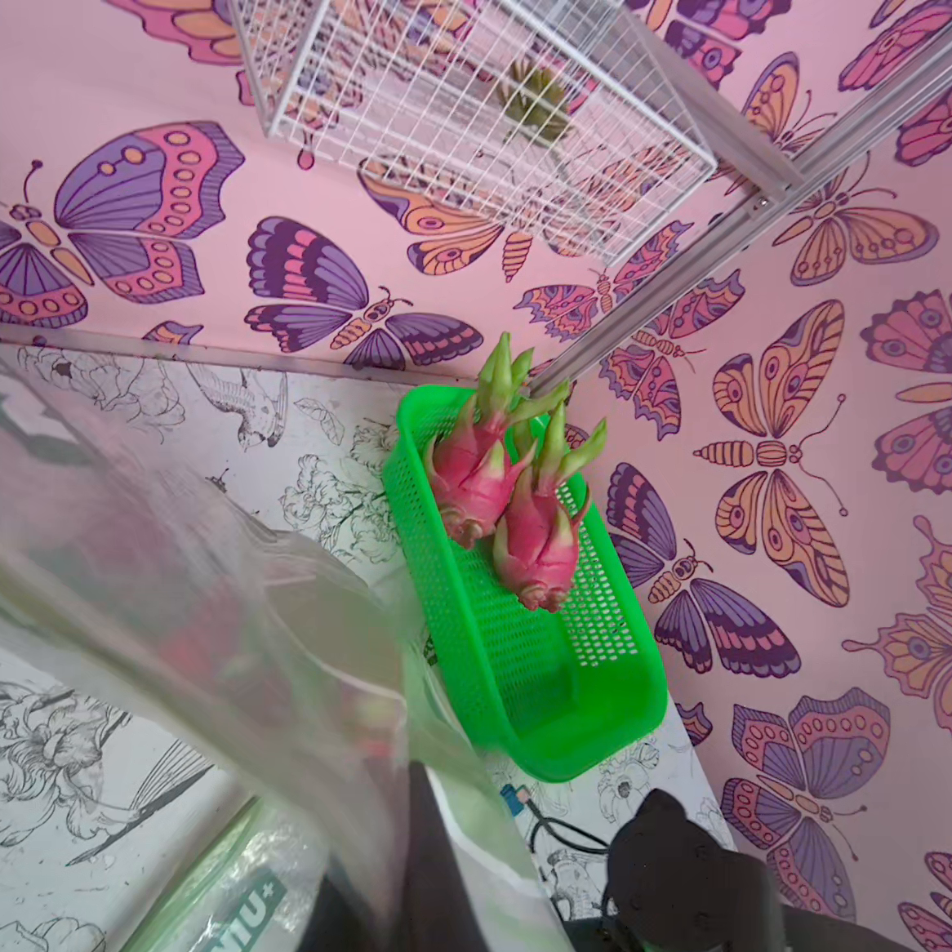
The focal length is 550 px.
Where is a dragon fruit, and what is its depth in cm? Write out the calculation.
Pixel: (537, 536)
Opposite edges: (522, 604), (565, 426)
Apparent span = √((565 − 522)² + (604 − 426)²) = 183 px
Real span ≈ 18.6 cm
Depth = focal length × real span ÷ apparent span = 550 × 18.6 ÷ 183 = 55.9 cm
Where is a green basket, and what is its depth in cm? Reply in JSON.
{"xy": [553, 682], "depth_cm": 62.8}
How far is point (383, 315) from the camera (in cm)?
65.3
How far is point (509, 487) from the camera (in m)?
0.59
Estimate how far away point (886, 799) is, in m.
0.60
